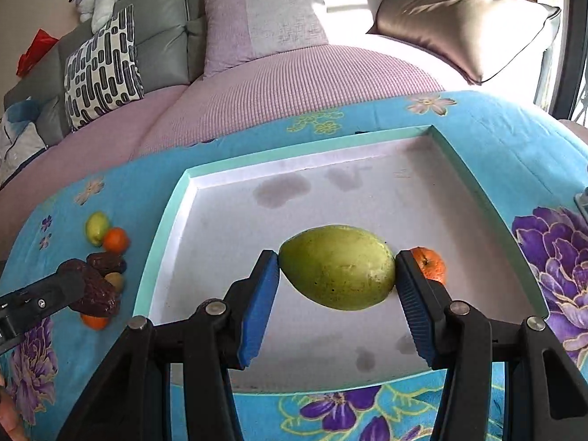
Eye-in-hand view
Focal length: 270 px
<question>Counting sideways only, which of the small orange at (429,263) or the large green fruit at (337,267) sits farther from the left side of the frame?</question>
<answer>The small orange.</answer>
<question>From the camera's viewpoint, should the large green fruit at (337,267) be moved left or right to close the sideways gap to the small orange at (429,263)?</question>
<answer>Right.</answer>
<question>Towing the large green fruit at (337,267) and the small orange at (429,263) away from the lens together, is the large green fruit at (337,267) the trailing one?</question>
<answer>Yes.</answer>
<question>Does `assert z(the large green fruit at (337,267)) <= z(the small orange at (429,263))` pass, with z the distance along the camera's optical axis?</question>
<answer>Yes.</answer>
